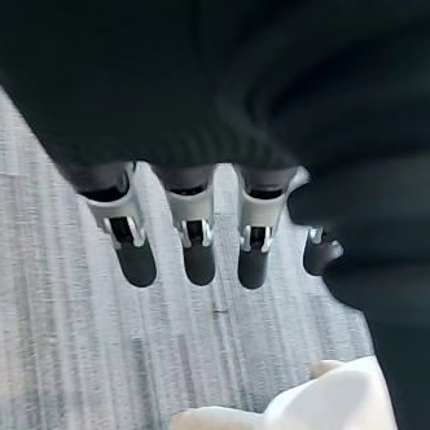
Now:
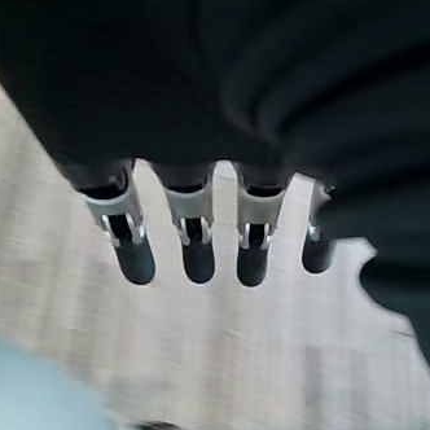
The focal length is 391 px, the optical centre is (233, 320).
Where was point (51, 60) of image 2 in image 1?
on the gripper
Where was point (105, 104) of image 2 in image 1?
on the gripper
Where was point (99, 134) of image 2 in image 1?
on the gripper
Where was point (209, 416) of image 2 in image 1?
out of view
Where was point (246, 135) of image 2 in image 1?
on the gripper
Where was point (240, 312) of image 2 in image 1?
[57, 319]
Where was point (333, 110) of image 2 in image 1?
on the gripper
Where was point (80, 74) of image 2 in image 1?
on the gripper
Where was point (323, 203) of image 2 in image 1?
on the gripper
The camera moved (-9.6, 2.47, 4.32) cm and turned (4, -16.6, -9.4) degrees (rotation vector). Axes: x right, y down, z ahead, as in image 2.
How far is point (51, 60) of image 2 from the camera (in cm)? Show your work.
Same point in image 1: it moves with the camera, so can't triangulate
Depth by eye ≈ 6.4 cm
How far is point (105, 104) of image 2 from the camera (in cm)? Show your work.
Same point in image 1: it moves with the camera, so can't triangulate
Depth by eye ≈ 7.2 cm
